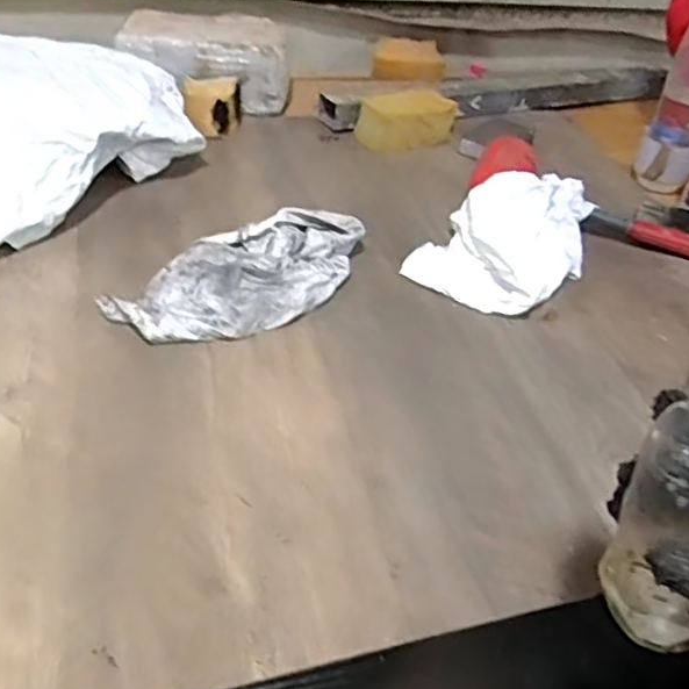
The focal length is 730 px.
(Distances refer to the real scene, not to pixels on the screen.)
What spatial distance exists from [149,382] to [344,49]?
0.831 metres

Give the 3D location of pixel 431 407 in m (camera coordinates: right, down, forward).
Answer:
(0.079, 0.057, 0.650)

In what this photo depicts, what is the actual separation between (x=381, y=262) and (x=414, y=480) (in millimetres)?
298

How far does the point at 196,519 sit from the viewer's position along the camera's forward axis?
0.535m

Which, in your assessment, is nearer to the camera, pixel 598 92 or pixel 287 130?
pixel 287 130

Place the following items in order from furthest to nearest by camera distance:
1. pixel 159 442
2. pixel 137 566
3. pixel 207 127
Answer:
pixel 207 127, pixel 159 442, pixel 137 566

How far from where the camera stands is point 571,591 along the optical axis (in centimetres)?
52.0

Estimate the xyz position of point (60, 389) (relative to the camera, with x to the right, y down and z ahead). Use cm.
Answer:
(-24.1, 3.9, 62.5)

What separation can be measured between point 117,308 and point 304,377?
18.6 centimetres

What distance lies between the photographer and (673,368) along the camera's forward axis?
737 mm

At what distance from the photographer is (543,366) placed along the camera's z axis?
2.319ft

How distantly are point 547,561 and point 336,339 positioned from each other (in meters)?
0.284

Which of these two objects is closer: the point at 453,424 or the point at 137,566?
the point at 137,566

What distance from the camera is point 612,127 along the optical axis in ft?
4.078

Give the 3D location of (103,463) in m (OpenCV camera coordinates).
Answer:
(-0.188, 0.093, 0.569)

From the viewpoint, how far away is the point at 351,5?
1.208 meters

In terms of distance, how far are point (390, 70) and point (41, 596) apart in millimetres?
1080

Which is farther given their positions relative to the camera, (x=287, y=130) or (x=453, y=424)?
(x=287, y=130)

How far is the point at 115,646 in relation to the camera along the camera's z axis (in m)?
0.463

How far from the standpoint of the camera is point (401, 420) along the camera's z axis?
24.86 inches

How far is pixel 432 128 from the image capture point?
1.059m

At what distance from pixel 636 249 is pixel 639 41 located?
70.3 centimetres

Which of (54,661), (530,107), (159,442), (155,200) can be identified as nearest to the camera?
(54,661)
